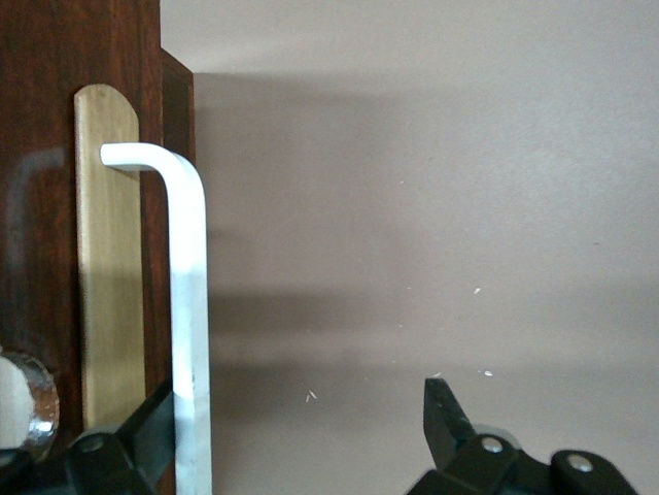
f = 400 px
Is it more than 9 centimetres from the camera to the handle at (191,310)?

Yep

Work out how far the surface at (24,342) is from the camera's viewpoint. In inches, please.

Its depth is about 4.5 inches.

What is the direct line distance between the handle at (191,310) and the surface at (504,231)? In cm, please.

It comes to 20.7 centimetres.

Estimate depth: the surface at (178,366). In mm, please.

About 126 millimetres.

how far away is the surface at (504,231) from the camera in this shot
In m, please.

It's 0.257 metres away.

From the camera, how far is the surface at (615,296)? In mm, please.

That's 246 millimetres.

